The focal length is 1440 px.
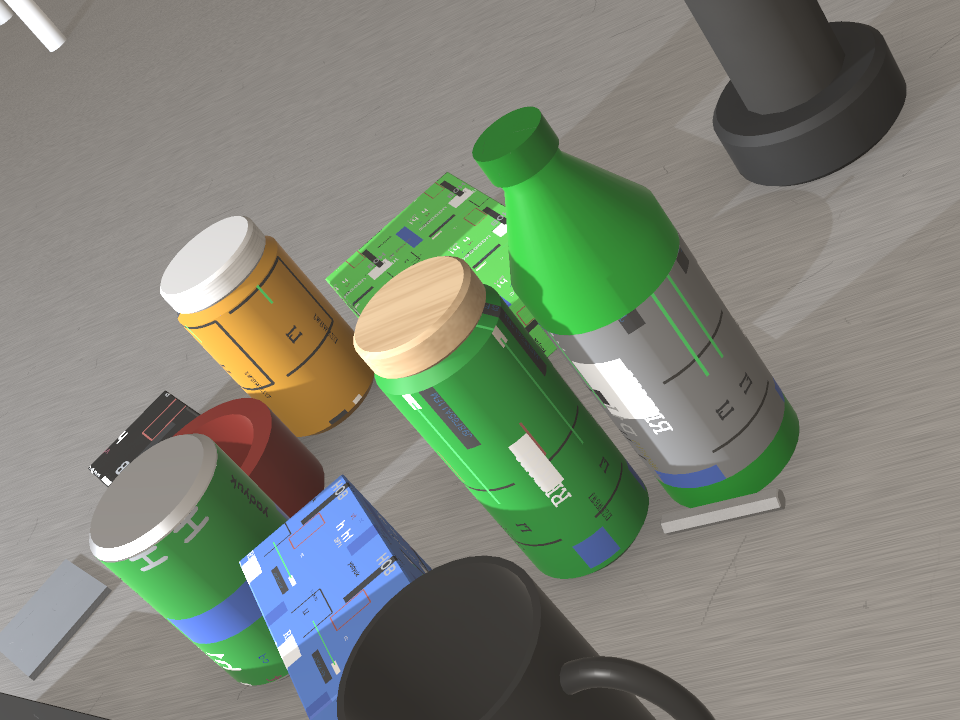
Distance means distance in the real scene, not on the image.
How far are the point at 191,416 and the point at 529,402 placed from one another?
0.36 m

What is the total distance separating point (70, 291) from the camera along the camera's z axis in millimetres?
1225

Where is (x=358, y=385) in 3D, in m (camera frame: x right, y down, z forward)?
(-0.069, 0.015, 0.818)

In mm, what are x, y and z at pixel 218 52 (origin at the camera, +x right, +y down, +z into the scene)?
(-267, -314, 1467)

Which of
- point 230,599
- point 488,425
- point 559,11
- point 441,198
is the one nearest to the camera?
point 488,425

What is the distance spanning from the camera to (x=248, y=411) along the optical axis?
79.2 centimetres

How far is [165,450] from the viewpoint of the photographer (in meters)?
0.68

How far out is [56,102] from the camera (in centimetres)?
169.3

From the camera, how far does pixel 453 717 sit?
53.4cm

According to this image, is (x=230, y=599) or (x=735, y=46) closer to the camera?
(x=230, y=599)

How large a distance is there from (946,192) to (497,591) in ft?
1.01

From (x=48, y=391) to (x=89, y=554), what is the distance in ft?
0.83

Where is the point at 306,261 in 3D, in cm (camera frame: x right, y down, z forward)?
(-12.1, -6.9, 100.2)

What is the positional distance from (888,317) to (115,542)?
1.167 ft

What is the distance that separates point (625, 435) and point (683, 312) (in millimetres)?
71

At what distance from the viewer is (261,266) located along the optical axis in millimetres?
776

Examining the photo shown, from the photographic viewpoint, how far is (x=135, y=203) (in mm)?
1288

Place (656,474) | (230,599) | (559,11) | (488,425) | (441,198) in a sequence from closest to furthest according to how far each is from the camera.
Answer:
(488,425) → (656,474) → (230,599) → (441,198) → (559,11)

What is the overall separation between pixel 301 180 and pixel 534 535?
573 mm

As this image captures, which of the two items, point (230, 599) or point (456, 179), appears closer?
point (230, 599)

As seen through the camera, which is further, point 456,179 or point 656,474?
point 456,179

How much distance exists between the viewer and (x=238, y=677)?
2.269ft

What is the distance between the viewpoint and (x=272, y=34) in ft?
4.62
